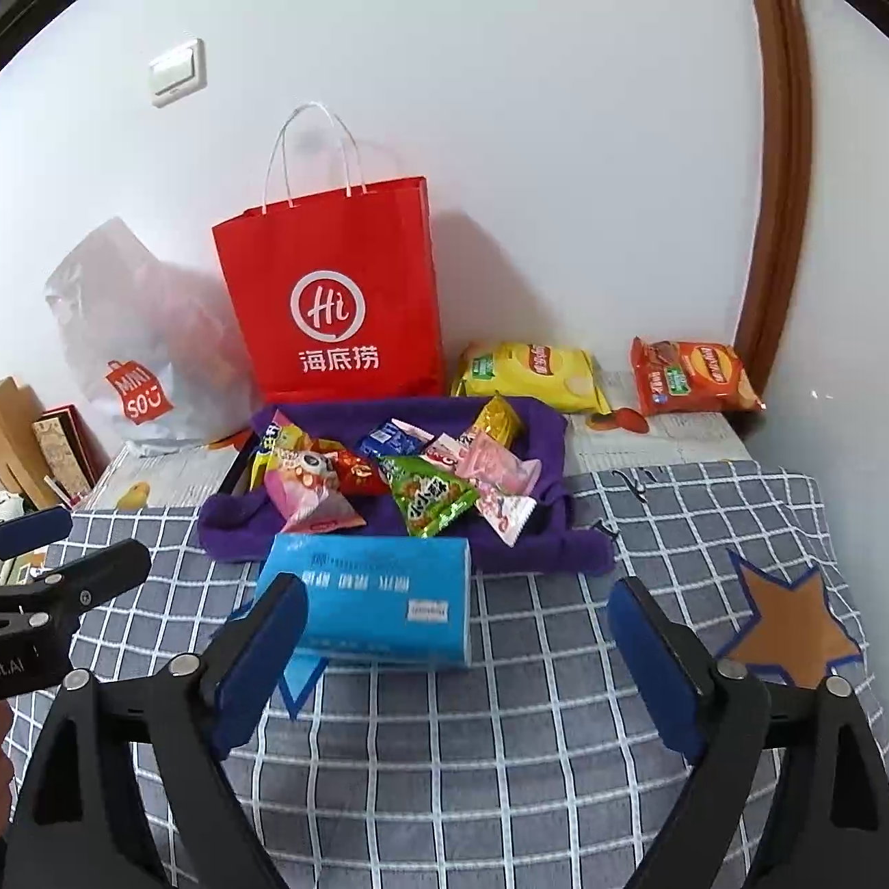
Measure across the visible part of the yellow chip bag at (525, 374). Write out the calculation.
True size ≈ 17.8 cm
Edges: (459, 365), (600, 385)
Size in pixels = sqrt((600 - 459)^2 + (385 - 365)^2) = 142 px
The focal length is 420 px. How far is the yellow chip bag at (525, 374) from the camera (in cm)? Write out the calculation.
Distance = focal length * true size / size in pixels = 420 * 17.8 / 142 = 52.6 cm
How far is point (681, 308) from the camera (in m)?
0.519
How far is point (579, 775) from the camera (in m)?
0.212
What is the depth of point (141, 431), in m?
0.452
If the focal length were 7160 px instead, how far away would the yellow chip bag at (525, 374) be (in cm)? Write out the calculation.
Distance = focal length * true size / size in pixels = 7160 * 17.8 / 142 = 897.5 cm
